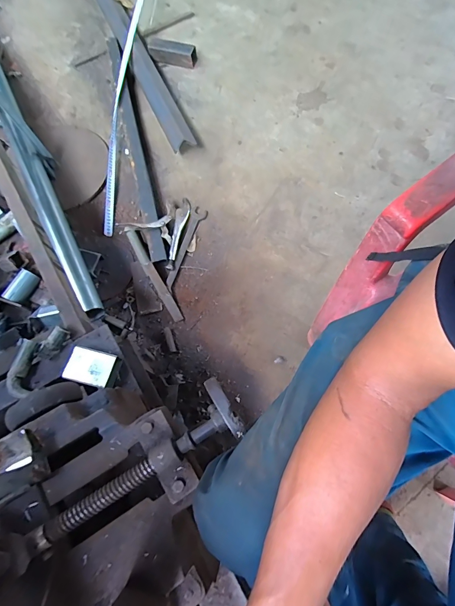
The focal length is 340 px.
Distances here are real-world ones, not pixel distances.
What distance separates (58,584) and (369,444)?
37.9 centimetres

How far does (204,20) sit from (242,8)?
14.5cm

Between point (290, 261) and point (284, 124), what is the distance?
47.2 cm

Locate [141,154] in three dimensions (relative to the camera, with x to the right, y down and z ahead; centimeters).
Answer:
(-24.1, -43.4, 104.0)

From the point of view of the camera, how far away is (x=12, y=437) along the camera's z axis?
16.82 inches

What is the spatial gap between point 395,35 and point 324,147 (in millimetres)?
579

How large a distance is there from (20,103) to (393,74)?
1.236m

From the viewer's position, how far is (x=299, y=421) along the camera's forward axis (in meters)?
0.313

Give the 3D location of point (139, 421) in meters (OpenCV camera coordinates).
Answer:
(-0.107, 0.150, 0.439)

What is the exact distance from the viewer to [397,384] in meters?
0.244

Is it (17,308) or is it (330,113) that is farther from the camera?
(330,113)

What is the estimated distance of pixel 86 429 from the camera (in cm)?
44.5

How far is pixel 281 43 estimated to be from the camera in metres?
1.203

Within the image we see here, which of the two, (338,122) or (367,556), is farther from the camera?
(338,122)

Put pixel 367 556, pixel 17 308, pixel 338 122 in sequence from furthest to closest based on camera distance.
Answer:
pixel 338 122 → pixel 17 308 → pixel 367 556

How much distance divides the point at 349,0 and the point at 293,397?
4.978 ft

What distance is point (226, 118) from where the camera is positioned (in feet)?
3.624

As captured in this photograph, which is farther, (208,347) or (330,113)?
(330,113)

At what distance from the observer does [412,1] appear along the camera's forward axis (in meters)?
1.224

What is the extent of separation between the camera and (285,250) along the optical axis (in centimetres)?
92.3

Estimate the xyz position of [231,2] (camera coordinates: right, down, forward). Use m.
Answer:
(0.026, -1.121, 1.297)

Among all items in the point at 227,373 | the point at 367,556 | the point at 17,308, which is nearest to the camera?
the point at 367,556

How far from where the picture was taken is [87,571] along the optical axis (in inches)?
15.44
